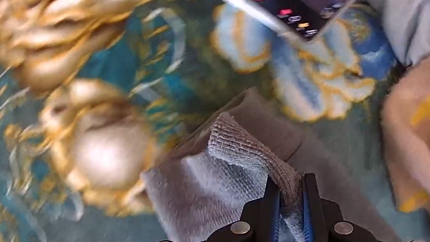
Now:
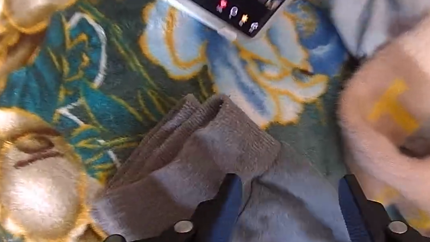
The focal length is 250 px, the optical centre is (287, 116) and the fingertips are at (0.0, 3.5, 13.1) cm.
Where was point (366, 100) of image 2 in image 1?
[408, 104]
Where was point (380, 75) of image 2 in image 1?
[422, 82]
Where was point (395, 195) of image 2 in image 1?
[426, 198]
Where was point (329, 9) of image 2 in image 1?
[380, 18]
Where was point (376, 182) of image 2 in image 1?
[411, 183]
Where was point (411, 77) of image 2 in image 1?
out of view
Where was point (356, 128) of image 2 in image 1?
[397, 129]
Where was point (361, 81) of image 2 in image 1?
[405, 87]
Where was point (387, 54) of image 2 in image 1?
out of view
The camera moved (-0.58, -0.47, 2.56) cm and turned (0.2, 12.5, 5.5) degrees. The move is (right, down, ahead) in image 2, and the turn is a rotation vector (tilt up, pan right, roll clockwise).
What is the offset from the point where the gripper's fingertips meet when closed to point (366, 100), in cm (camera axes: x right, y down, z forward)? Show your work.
In image 1: (408, 104)
Lens distortion: too large to triangulate
Depth by eye ≈ 21.2 cm
Right of the camera ≈ 6.9 cm
Down from the camera ≈ -1.4 cm
From the fingertips = (right, down, depth) - fingertips = (6.9, -1.4, 21.2) - (0.0, 3.5, 13.1) = (6.9, -4.9, 8.1) cm
Between the fingers? no
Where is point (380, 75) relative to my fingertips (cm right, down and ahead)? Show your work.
In image 1: (422, 82)
Lens distortion: too large to triangulate
Depth by eye ≈ 21.2 cm
Right of the camera ≈ 8.4 cm
Down from the camera ≈ -3.7 cm
From the fingertips = (right, down, depth) - fingertips = (8.4, -3.7, 21.2) - (0.0, 3.5, 13.1) = (8.4, -7.2, 8.1) cm
Between the fingers? no
